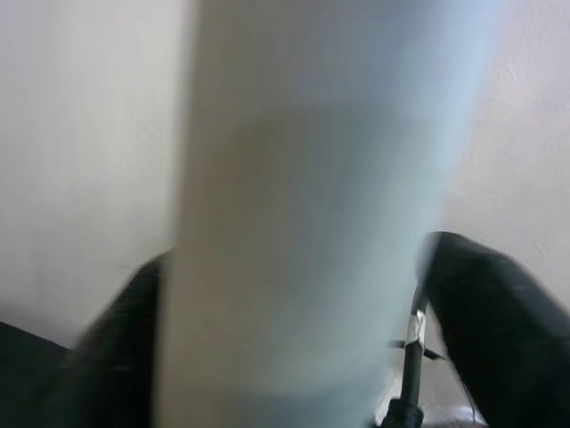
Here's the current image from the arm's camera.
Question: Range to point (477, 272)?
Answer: 74 millimeters

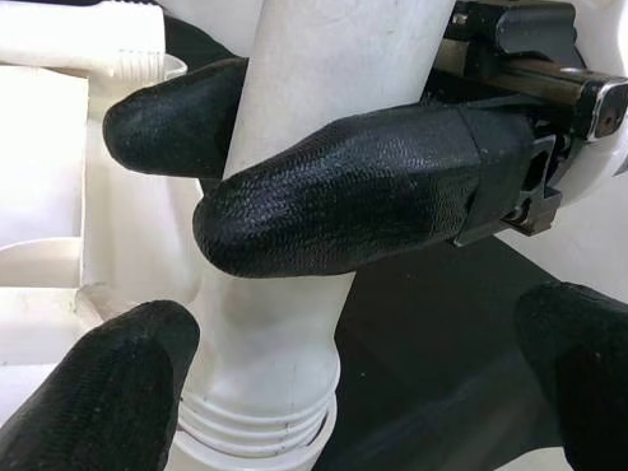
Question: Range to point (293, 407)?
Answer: 173 millimeters

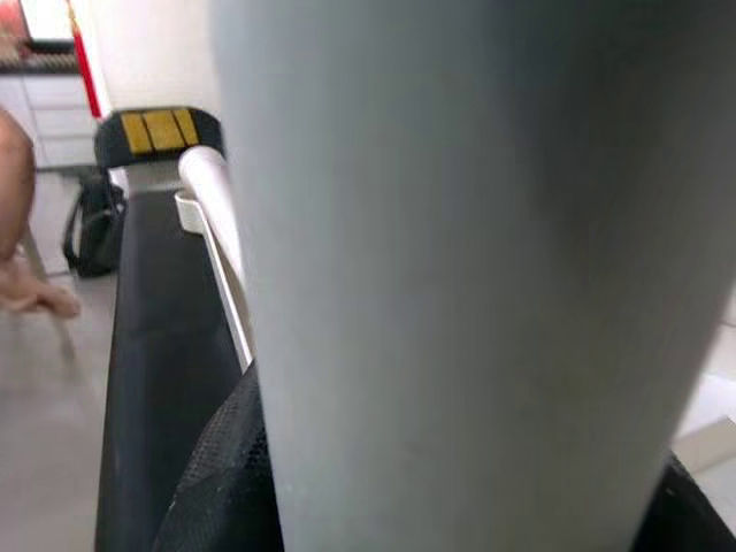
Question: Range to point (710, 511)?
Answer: 63 millimeters

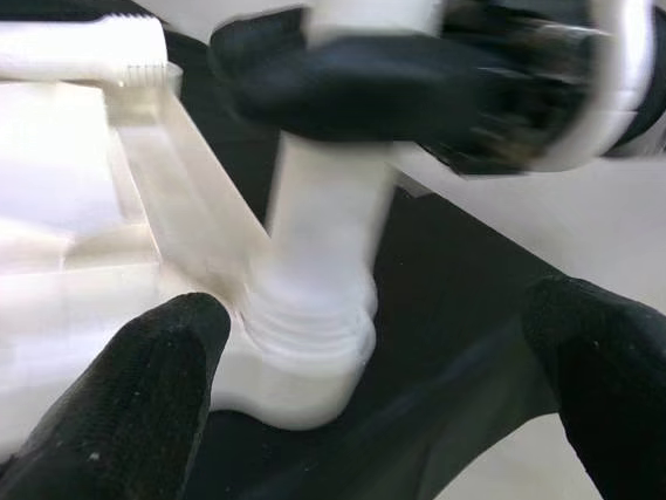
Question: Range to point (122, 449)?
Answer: 59 millimeters

